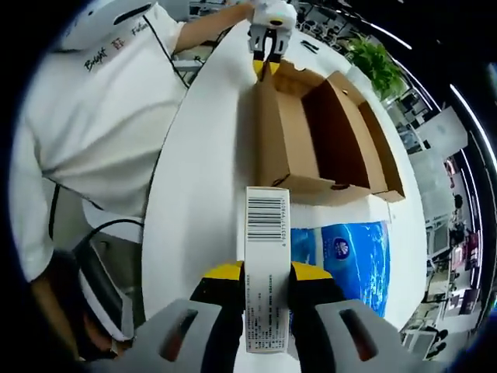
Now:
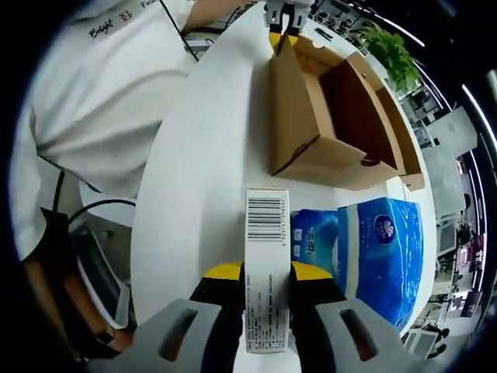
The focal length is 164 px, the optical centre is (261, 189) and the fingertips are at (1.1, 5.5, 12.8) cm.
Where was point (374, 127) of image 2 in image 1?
[351, 147]
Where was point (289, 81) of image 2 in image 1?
[269, 112]
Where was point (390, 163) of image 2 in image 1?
[363, 184]
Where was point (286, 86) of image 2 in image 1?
[268, 118]
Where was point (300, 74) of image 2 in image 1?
[278, 106]
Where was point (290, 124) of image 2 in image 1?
[270, 156]
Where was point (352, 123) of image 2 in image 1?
[333, 141]
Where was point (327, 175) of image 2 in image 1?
[303, 197]
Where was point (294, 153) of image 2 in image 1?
[273, 184]
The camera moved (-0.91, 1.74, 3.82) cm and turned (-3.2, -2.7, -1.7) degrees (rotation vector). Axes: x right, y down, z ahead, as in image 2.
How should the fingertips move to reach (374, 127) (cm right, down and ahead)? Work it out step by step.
Same point in image 1: (351, 147)
Lens distortion: too large to triangulate
Depth ≈ 20.9 cm
Right of the camera ≈ 18.6 cm
Down from the camera ≈ -10.1 cm
From the fingertips = (right, down, depth) - fingertips = (18.6, -10.1, 20.9) - (1.1, 5.5, 12.8) = (17.5, -15.6, 8.1) cm
Would closing now pinch that exact spot? no
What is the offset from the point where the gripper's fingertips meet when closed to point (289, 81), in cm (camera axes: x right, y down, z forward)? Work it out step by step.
Same point in image 1: (269, 112)
Lens distortion: too large to triangulate
Depth ≈ 17.9 cm
Right of the camera ≈ 3.6 cm
Down from the camera ≈ -14.0 cm
From the fingertips = (right, down, depth) - fingertips = (3.6, -14.0, 17.9) - (1.1, 5.5, 12.8) = (2.5, -19.5, 5.1) cm
Would closing now pinch that exact spot? no
